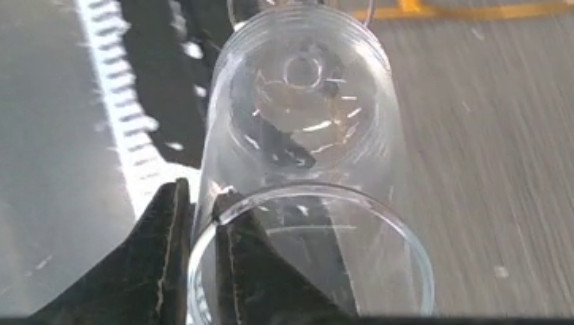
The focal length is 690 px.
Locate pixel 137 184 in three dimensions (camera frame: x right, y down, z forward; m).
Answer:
(-0.109, 0.016, 0.486)

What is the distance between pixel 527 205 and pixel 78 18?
33.8cm

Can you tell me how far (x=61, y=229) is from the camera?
0.490m

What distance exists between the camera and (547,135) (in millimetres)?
469

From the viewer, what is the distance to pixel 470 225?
473 millimetres

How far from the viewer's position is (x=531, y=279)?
47.1cm

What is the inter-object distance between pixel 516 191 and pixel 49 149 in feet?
1.069

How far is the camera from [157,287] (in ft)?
0.291

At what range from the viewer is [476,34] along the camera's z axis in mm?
470

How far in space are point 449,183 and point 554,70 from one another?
0.330 feet

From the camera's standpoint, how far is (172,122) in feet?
1.586

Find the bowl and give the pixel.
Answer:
(305, 107)

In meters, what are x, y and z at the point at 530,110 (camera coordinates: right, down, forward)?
(0.159, -0.035, 0.469)

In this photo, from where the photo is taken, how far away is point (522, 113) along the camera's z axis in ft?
1.541
